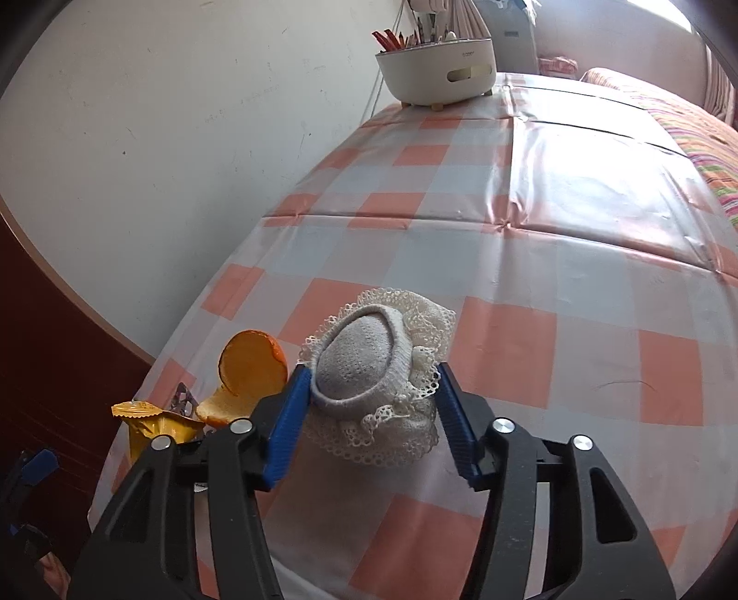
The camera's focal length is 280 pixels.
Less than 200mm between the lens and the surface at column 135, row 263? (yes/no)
no
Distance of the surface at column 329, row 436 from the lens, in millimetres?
It's roughly 106mm from the lens.
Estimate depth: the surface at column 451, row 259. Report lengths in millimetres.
Roughly 182mm from the viewpoint.
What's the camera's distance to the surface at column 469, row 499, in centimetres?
10cm from the camera.
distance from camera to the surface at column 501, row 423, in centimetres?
Depth: 7cm.
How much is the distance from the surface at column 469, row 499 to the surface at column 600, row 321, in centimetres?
Close to 12cm.
